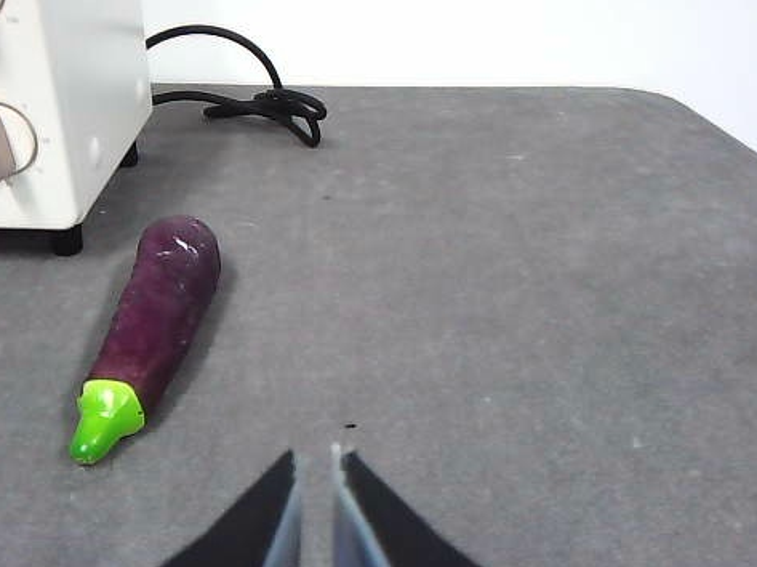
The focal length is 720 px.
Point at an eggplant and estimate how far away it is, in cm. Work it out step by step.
Pixel: (173, 282)
Opposite edges: (110, 330), (181, 358)
Span in pixels = √((181 - 110)² + (358 - 330)²) = 76 px
Actual span ≈ 3.3 cm
Depth = focal length · actual span / span in pixels = 720 · 3.3 / 76 = 31.3 cm
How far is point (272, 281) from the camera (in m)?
0.413
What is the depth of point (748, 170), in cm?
58.0
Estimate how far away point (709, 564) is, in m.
0.258
